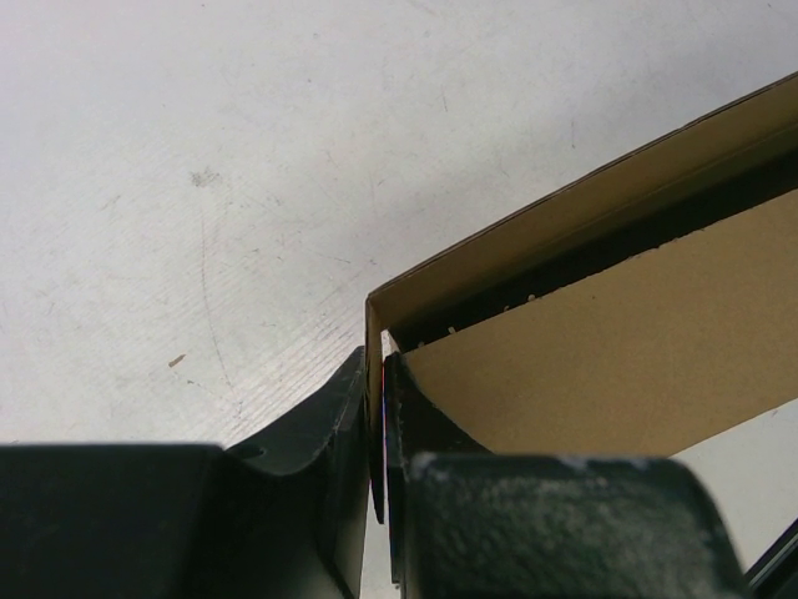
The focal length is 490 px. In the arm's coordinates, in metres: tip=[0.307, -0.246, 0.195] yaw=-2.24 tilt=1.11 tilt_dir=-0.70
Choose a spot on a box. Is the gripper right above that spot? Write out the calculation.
Box: pixel (616, 318)
Where the gripper would land: (376, 390)
Error right in the image ≈ 0.068 m
Error up in the image ≈ 0.012 m
Image right, in the arm's axes = (cos(yaw), sin(yaw)) = (cos(-2.24), sin(-2.24)) = (-0.620, -0.784)
Image up, in the arm's axes = (-sin(yaw), cos(yaw)) = (0.784, -0.620)
Move = error right · image right + error up · image up = 0.068 · (-0.620, -0.784) + 0.012 · (0.784, -0.620) = (-0.033, -0.061) m
Target = tip + move = (0.307, -0.246) + (-0.033, -0.061) = (0.274, -0.307) m
Distance to move = √((-0.033)² + (-0.061)²) = 0.069 m
Lined up (within 0.02 m)? 0.069 ≥ 0.02, so no
